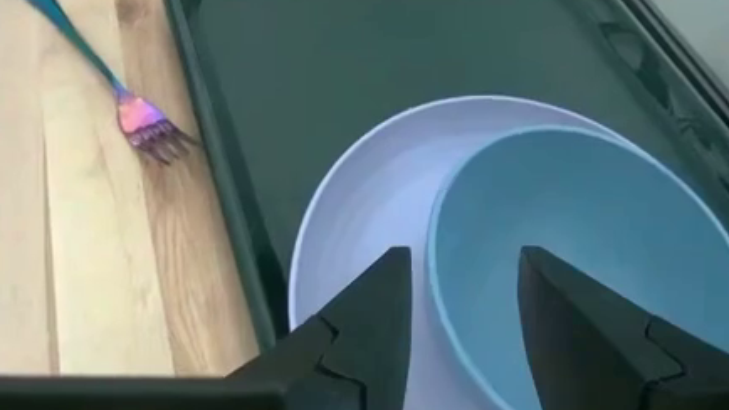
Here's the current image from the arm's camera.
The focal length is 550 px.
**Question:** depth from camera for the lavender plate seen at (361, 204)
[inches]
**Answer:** It's about 11.8 in away.

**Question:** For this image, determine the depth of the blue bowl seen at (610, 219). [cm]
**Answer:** About 28.2 cm from the camera.

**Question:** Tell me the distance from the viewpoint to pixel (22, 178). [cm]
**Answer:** It's roughly 29.7 cm from the lens.

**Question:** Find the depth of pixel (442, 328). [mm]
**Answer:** Somewhere near 199 mm.

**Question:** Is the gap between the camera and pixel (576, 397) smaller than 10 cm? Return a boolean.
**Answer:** True

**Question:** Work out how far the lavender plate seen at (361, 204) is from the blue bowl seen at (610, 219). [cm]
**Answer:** Just about 13.4 cm.

